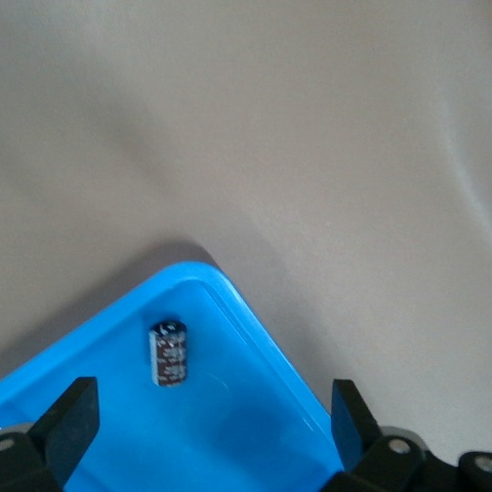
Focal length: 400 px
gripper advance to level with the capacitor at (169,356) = 146 millimetres
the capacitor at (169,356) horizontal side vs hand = left
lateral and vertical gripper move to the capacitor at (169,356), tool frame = 45 millimetres left, 34 millimetres down
